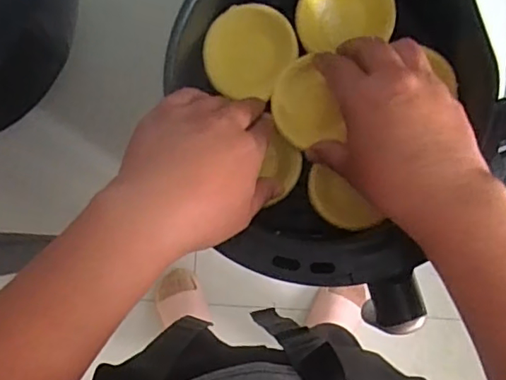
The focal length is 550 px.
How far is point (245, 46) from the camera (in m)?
0.408
